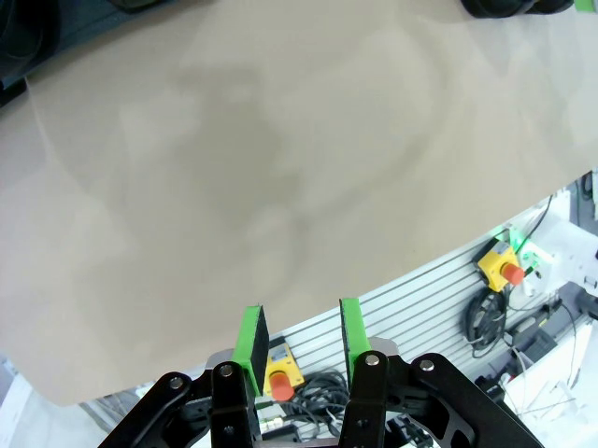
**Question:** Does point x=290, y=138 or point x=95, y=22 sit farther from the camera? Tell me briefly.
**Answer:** Point x=290, y=138 is more distant.

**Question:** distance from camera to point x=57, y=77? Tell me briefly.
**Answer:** Somewhere near 25.2 centimetres.

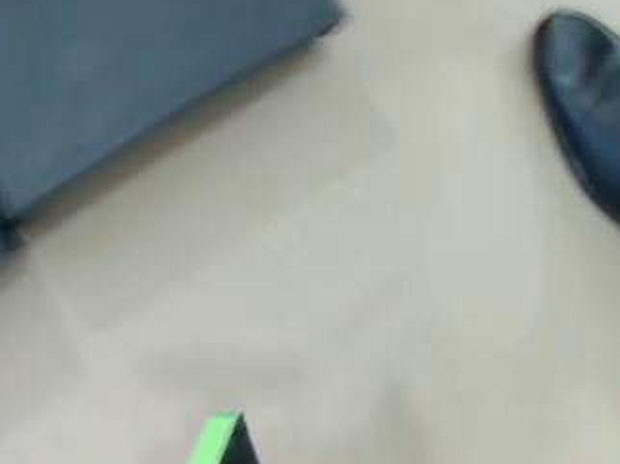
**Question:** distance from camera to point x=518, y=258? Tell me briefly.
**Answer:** Somewhere near 41.8 centimetres.

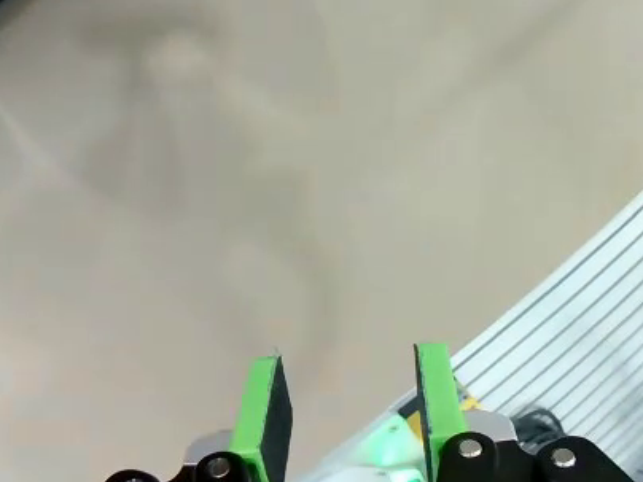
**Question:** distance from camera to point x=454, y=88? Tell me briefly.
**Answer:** Somewhere near 37.7 centimetres.

